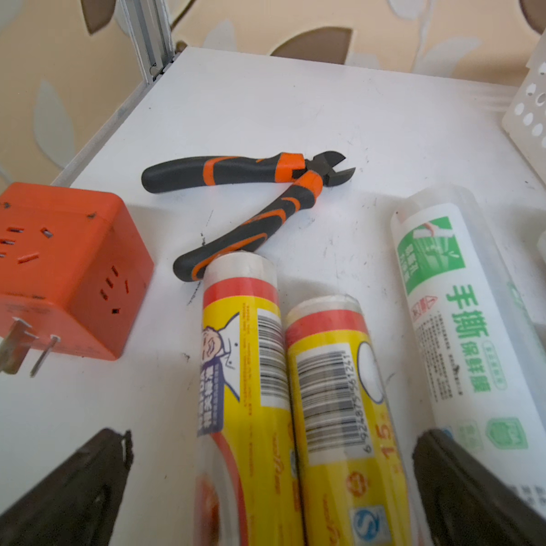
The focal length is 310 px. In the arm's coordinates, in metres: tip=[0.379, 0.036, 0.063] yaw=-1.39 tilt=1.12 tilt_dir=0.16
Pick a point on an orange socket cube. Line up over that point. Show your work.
Orange socket cube: at (39, 273)
Going straight down, the gripper lands at: (271, 452)
Error right in the picture ≈ -0.093 m
Error up in the picture ≈ 0.057 m
Picture right, in the arm's axes = (cos(yaw), sin(yaw)) = (cos(-1.39), sin(-1.39)) = (0.180, -0.984)
Picture up, in the arm's axes = (-sin(yaw), cos(yaw)) = (0.984, 0.180)
Move = error right · picture right + error up · picture up = -0.093 · (0.180, -0.984) + 0.057 · (0.984, 0.180) = (0.039, 0.102) m
Target = tip + move = (0.379, 0.036) + (0.039, 0.102) = (0.418, 0.138) m
Distance to move = √(0.039² + 0.102²) = 0.109 m
Lined up to begin with (within 0.02 m)? 0.109 ≥ 0.02, so no
